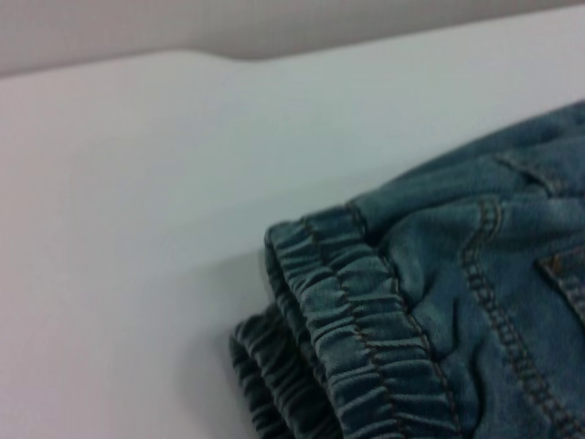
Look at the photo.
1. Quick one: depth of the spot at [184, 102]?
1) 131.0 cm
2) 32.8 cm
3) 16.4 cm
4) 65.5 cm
2
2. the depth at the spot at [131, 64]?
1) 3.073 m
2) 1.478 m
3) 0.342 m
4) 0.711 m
3
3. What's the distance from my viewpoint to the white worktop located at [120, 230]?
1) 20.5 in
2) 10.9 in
2
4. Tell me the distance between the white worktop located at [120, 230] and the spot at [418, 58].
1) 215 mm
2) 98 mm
1
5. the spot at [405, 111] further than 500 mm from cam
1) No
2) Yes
1
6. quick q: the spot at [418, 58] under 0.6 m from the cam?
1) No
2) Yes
2
